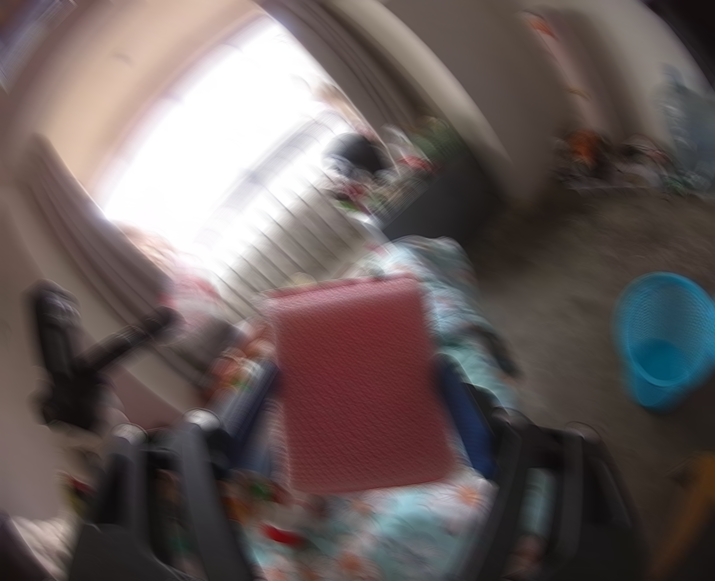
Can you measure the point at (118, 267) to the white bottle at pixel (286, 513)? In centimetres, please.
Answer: 165.6 cm
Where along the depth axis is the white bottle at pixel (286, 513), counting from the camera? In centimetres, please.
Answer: 23.0 cm
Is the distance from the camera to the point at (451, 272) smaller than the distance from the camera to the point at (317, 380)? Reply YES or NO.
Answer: NO
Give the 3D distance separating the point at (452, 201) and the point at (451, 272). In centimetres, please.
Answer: 70.7 cm
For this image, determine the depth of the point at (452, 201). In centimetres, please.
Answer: 115.1 cm
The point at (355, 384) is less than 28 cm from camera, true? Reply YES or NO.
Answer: YES
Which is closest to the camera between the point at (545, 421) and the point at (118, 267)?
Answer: the point at (545, 421)
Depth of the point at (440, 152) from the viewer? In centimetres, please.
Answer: 111.5 cm
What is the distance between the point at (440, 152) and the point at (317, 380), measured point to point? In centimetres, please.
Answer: 129.0 cm
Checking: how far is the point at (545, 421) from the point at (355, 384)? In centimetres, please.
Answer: 69.6 cm
